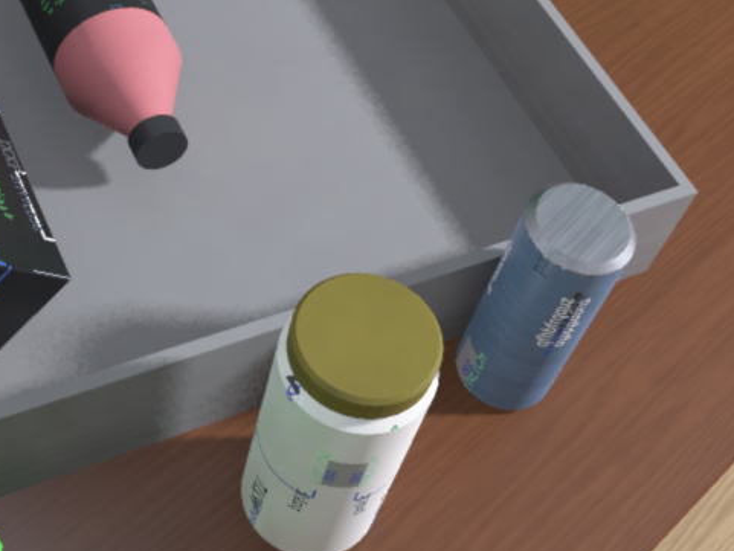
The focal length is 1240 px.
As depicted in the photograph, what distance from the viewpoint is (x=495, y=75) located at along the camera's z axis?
0.801 meters

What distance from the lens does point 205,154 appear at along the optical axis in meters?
0.715

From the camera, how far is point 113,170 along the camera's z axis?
69.6cm

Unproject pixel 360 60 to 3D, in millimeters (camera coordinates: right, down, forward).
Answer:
(-4, -137, 785)

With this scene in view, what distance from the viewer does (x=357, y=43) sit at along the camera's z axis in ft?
2.601

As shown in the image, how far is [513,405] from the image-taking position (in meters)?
0.650

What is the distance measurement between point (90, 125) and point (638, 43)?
1.251 feet

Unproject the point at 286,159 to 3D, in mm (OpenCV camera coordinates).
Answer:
(-48, -68, 725)

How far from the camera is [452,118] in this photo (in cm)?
77.1

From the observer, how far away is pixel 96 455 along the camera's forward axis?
0.590 meters

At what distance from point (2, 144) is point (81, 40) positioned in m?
0.079

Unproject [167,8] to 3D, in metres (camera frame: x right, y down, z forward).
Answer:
(-0.127, -0.169, 0.777)

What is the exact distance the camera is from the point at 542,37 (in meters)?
0.747

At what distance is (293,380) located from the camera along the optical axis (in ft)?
1.604
